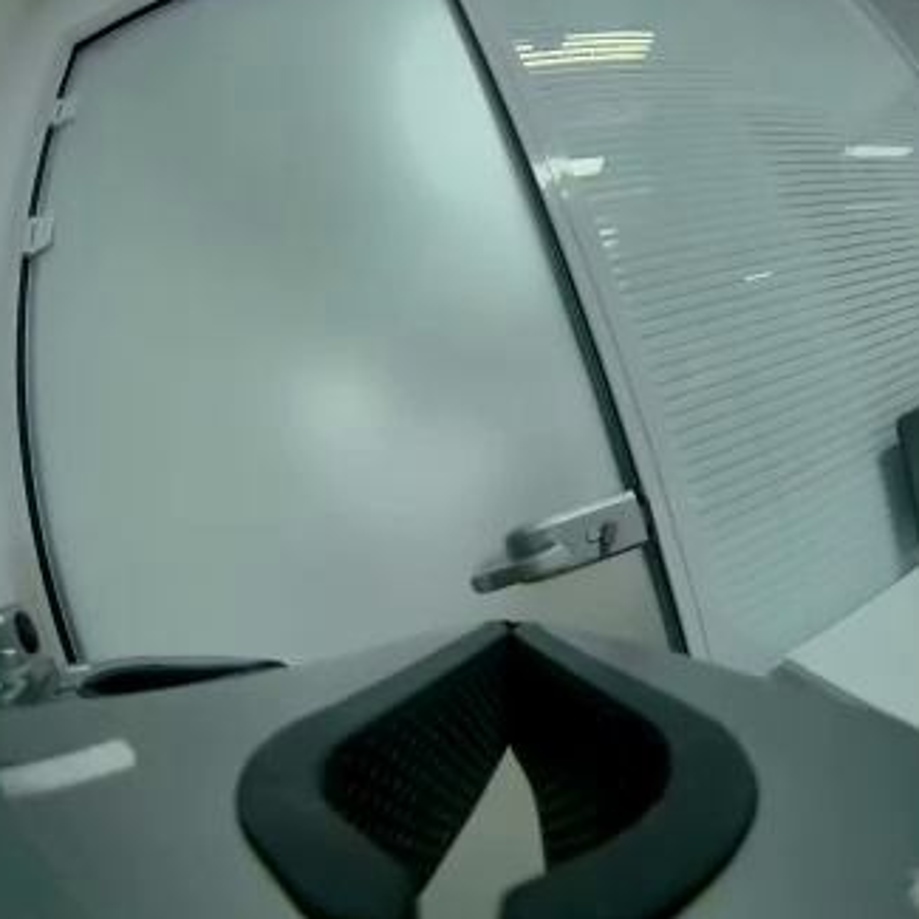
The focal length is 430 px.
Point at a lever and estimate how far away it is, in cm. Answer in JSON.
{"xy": [566, 541], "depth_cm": 50.1}
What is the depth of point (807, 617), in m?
0.515
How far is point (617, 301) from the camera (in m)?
0.536
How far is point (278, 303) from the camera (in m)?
0.523
